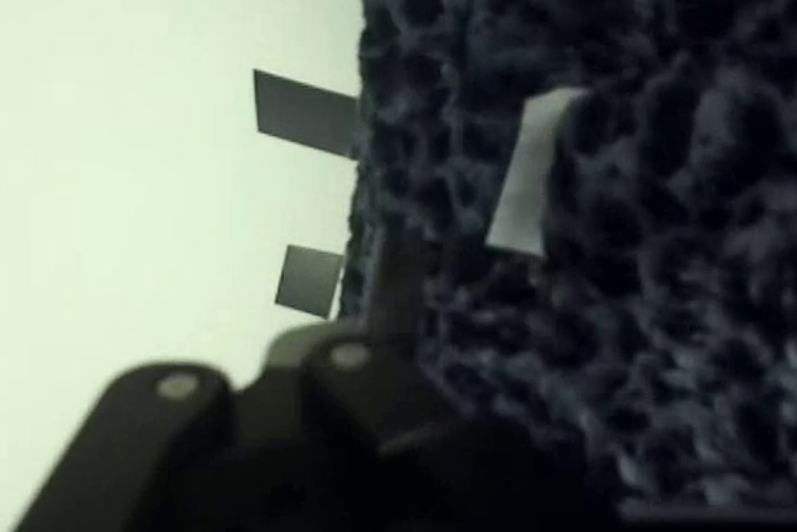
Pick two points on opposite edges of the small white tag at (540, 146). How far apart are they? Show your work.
Actual size ≈ 2.7 cm
Edges: (514, 252), (556, 88)
Size in the image = √((556 − 514)² + (252 − 88)²) = 169 px
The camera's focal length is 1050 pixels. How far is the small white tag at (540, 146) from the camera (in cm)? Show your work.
Depth = focal length × actual size ÷ size in the image = 1050 × 2.7 ÷ 169 = 16.8 cm
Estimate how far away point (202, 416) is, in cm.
10.5
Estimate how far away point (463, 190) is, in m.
0.17
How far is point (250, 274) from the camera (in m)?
0.32
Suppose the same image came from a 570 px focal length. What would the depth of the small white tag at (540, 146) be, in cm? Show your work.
Depth = focal length × actual size ÷ size in the image = 570 × 2.7 ÷ 169 = 9.1 cm
